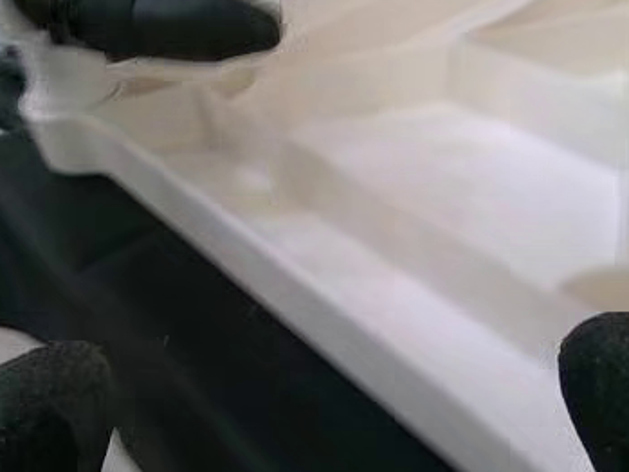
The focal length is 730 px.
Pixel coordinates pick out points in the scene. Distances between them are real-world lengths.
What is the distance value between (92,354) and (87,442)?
0.048ft

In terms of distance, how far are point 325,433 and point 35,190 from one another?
0.677ft

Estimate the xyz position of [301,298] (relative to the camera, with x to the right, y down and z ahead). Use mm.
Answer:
(-5, 21, 246)

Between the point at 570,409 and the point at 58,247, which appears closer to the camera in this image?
the point at 570,409

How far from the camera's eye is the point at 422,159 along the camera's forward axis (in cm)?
31.3

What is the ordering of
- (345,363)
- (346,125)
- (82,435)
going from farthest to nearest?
1. (346,125)
2. (345,363)
3. (82,435)

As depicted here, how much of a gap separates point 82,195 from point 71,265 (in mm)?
48

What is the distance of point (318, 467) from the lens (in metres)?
0.219

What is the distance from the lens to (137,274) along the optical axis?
0.295 metres

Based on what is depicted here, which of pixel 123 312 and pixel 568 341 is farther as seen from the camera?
pixel 123 312

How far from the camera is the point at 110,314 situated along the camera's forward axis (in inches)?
11.09

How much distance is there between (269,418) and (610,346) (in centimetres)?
15.8

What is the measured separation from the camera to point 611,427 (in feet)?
0.284

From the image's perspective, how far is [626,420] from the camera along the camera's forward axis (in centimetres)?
8.3

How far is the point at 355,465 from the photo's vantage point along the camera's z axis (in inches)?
8.57

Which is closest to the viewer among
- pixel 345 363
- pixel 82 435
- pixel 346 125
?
pixel 82 435

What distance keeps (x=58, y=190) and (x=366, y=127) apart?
15.1cm

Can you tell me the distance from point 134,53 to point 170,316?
0.097 meters

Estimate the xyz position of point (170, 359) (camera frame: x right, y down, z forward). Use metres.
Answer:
(-0.052, 0.045, 0.259)

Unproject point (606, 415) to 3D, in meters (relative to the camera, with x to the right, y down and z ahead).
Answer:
(0.035, 0.021, 0.088)

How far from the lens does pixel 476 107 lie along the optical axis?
33.9 centimetres

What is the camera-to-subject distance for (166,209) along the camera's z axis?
30.8 cm

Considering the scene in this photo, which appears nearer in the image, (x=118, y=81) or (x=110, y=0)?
(x=110, y=0)
